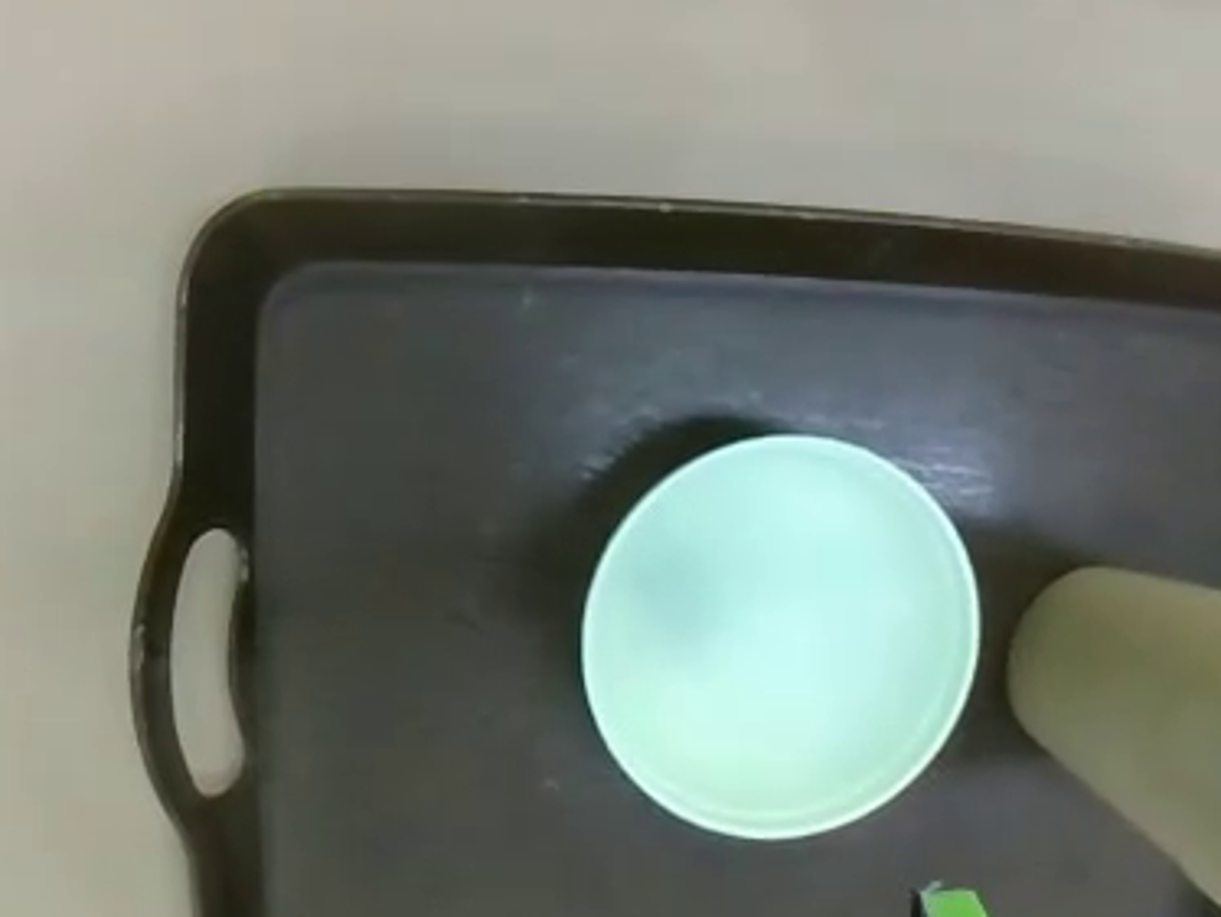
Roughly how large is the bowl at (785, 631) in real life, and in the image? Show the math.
Real span: about 12.4 cm
Edges: (780, 435), (780, 837)
Span in pixels = 837 - 435 = 402 px
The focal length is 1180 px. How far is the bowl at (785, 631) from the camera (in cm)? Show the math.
Distance = focal length * real span / span in pixels = 1180 * 12.4 / 402 = 36.4 cm
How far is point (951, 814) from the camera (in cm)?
40.9
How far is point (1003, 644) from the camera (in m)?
0.40
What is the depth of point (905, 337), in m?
0.38
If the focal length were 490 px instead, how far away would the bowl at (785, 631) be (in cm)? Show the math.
Distance = focal length * real span / span in pixels = 490 * 12.4 / 402 = 15.1 cm
